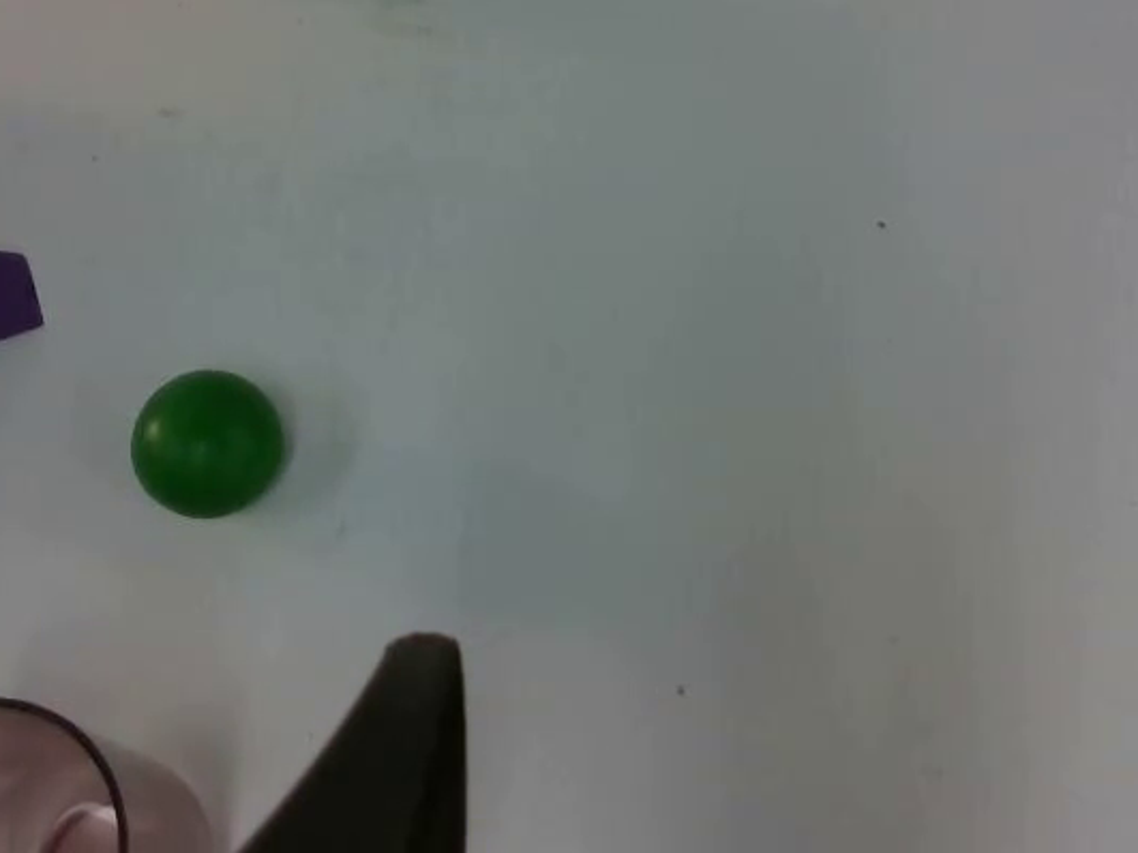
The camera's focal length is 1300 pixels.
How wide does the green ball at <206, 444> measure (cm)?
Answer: 4.4 cm
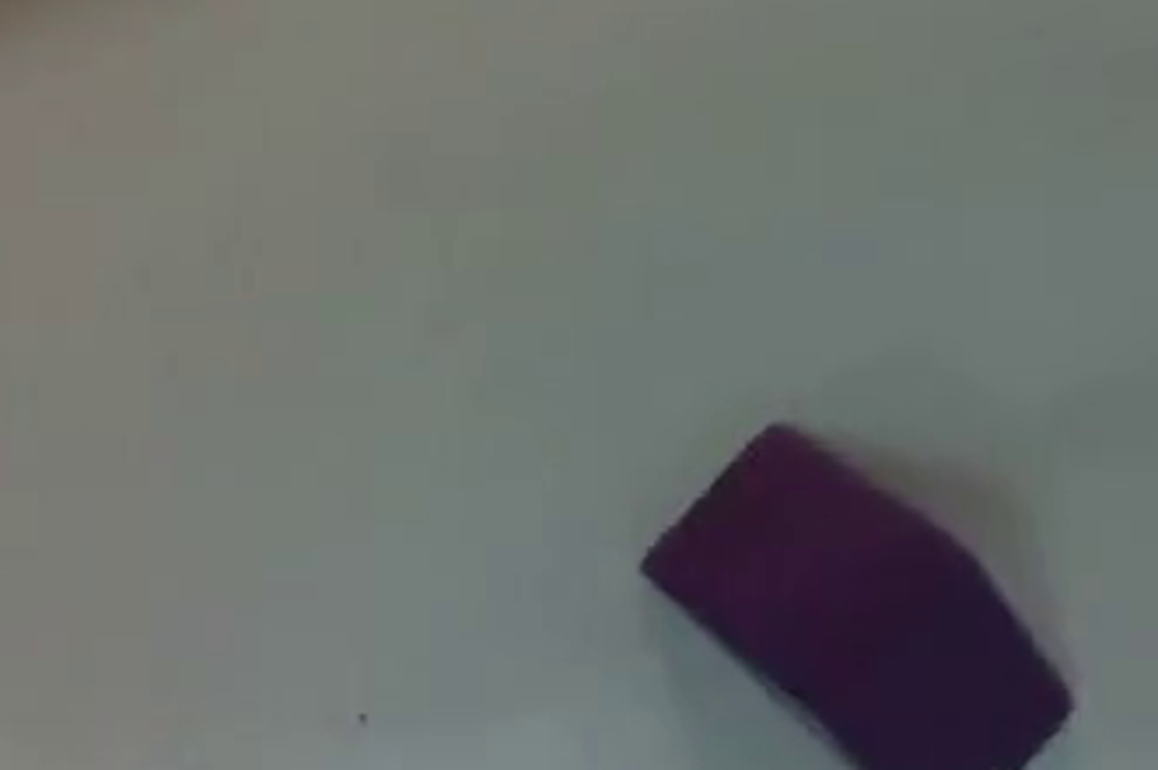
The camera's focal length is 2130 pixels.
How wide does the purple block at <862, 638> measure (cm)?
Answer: 3.1 cm
